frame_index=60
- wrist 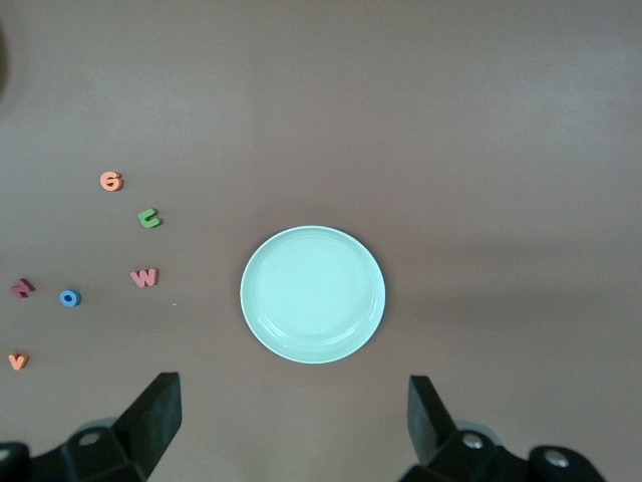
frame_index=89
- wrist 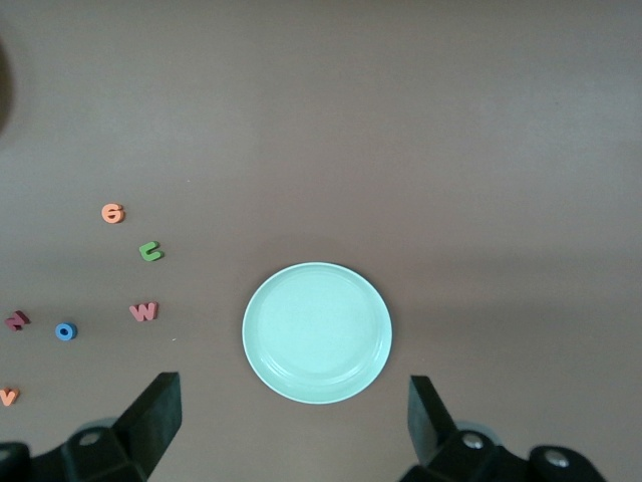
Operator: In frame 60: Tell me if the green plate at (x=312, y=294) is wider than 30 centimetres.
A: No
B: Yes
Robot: A: No
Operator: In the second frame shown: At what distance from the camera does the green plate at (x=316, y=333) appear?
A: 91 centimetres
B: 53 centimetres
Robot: B: 53 centimetres
